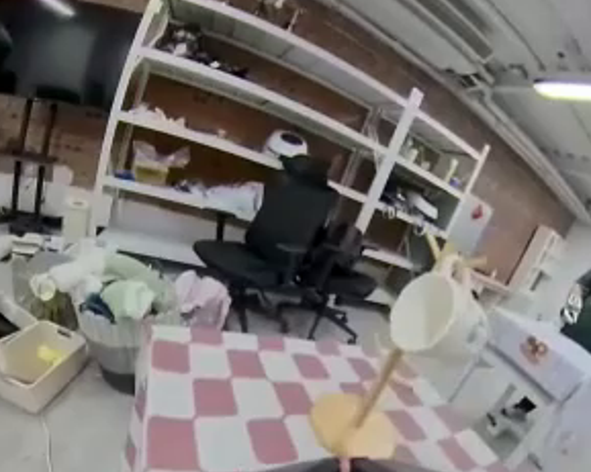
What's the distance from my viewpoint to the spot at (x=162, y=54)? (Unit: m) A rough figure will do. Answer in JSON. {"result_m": 1.8}
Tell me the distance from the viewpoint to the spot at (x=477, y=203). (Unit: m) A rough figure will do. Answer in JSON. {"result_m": 2.9}
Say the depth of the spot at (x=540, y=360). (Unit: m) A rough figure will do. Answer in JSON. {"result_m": 1.0}
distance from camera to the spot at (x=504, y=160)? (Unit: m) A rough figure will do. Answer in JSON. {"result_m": 3.7}
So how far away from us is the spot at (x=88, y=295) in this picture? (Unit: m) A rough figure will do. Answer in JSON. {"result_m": 0.9}
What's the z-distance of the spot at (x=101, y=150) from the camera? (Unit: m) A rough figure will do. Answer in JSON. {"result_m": 2.4}
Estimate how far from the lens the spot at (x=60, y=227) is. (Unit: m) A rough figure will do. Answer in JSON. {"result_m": 2.3}
